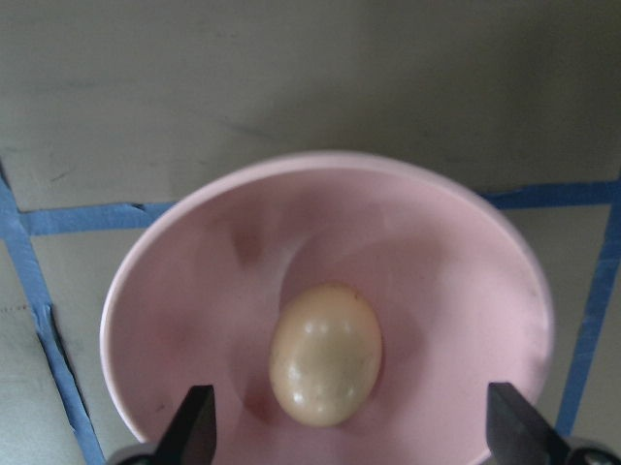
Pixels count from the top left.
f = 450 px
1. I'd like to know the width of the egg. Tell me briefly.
roughly 4.2 cm
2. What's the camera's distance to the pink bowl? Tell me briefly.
Looks like 17.0 cm.
